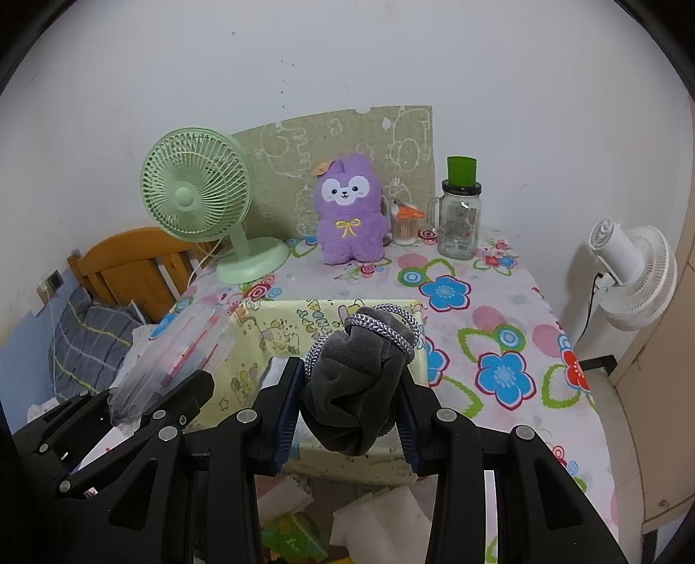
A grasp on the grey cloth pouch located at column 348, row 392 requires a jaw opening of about 3.1 cm.
